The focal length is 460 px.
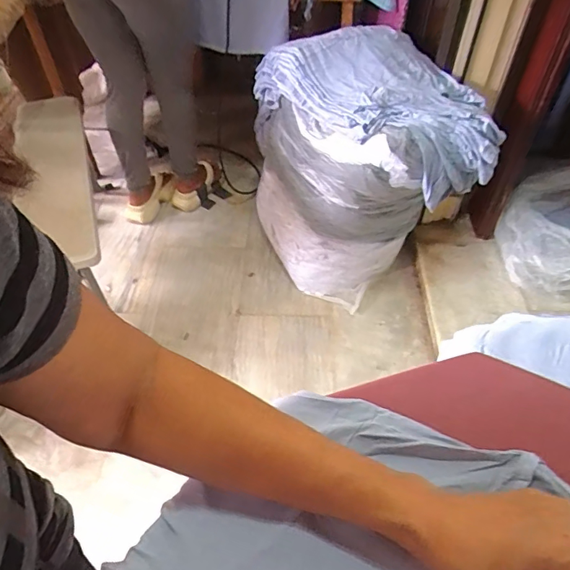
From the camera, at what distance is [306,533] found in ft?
1.033

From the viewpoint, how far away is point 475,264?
1.562m

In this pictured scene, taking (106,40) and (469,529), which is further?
(106,40)

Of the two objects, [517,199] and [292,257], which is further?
[517,199]

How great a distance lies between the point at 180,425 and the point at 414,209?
4.031 ft

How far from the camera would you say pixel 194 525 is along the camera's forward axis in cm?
32.3

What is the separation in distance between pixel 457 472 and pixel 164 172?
169.3 cm

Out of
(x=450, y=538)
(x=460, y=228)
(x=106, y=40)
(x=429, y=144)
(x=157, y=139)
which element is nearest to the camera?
(x=450, y=538)

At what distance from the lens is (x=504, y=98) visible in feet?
5.307

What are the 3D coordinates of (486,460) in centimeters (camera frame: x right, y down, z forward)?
(14.5, 12.6, 33.4)

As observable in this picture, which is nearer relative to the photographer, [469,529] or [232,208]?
[469,529]

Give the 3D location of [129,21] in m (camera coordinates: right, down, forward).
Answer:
(-0.428, -0.725, 1.275)

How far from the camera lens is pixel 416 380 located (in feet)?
1.332

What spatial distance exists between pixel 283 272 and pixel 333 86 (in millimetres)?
603

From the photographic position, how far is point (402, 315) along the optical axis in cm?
147.8

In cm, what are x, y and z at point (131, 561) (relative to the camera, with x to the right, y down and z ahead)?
(-10.3, 18.5, 31.1)

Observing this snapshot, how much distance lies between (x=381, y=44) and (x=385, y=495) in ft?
3.799

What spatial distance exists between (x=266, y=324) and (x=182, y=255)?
1.327 ft

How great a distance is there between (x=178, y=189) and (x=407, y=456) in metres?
1.545

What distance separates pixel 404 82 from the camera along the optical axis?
1183 mm

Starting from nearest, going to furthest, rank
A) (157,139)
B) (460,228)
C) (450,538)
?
(450,538) → (460,228) → (157,139)

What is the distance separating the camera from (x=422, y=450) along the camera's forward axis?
34.4cm

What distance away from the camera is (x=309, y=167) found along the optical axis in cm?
129.0
